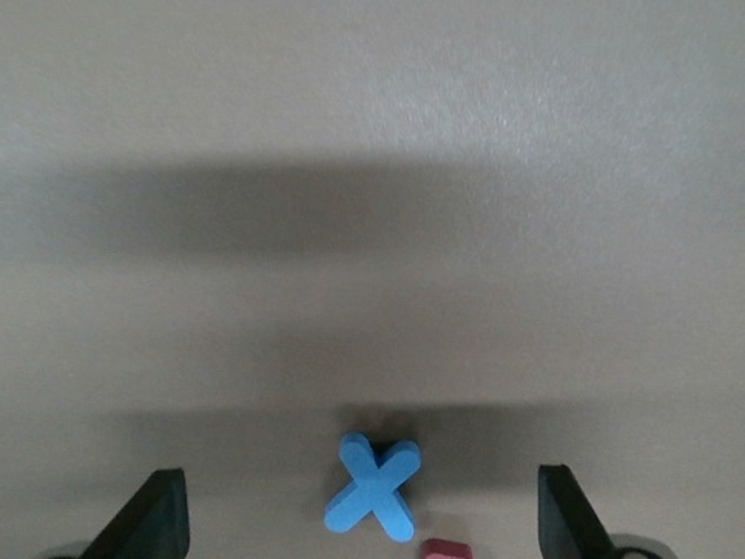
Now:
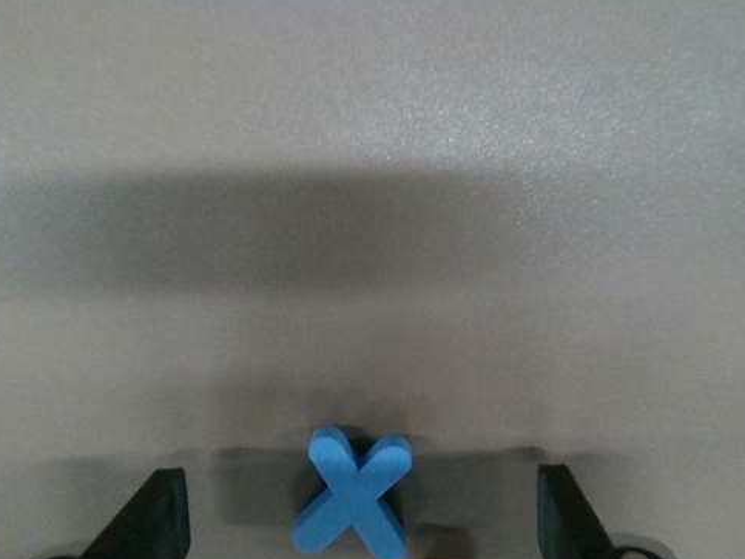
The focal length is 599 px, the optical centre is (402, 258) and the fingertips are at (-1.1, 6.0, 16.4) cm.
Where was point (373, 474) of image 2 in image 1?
[390, 472]
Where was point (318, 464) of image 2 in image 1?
[346, 462]
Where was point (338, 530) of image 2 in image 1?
[361, 514]
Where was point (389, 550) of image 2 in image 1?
[401, 530]
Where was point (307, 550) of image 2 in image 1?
[335, 530]
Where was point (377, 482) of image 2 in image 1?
[393, 478]
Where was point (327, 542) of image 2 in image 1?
[352, 524]
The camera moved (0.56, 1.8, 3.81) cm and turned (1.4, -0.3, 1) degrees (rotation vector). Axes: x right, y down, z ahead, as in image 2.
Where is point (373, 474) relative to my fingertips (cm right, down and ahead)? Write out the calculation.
In image 1: (390, 472)
Lens distortion: small
Without the rotation = (390, 472) rotated by (-1.4, 0.3, -1) degrees = (397, 489)
Parallax in x = 397 - 373 = 24 px
Pixels from centre = 397 - 402 = -5 px
Depth = (focal length × move right - pixels from centre × move ahead) / parallax = (599 × 0.56 - (-5) × 3.81) / 24 = (335.44 - (-19.05)) / 24 = 354.49 / 24 = 14.8 cm
Right of the camera = (x - centre x) × depth / focal length = (373 - 402) × 14.8 / 599 = -0.7 cm
Down from the camera = (y - centre y) × depth / focal length = (474 - 258) × 14.8 / 599 = 5.3 cm
Offset = (right, down, depth) - fingertips = (-0.7, 5.3, 14.8) - (-1.1, 6.0, 16.4) = (0.4, -0.7, -1.6) cm
If I closed now, would that point be between the fingertips? yes
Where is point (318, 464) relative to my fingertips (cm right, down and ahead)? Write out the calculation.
In image 1: (346, 462)
Lens distortion: small
Without the rotation = (346, 462) rotated by (-1.4, 0.3, -1) degrees = (352, 479)
Parallax in x = 352 - 318 = 34 px
Pixels from centre = 352 - 402 = -50 px
Depth = (focal length × move right - pixels from centre × move ahead) / parallax = (599 × 0.56 - (-50) × 3.81) / 34 = (335.44 - (-190.5)) / 34 = 525.94 / 34 = 15.5 cm
Right of the camera = (x - centre x) × depth / focal length = (318 - 402) × 15.5 / 599 = -2.2 cm
Down from the camera = (y - centre y) × depth / focal length = (464 - 258) × 15.5 / 599 = 5.3 cm
Offset = (right, down, depth) - fingertips = (-2.2, 5.3, 15.5) - (-1.1, 6.0, 16.4) = (-1.1, -0.7, -0.9) cm
If I closed now, would that point be between the fingertips? yes
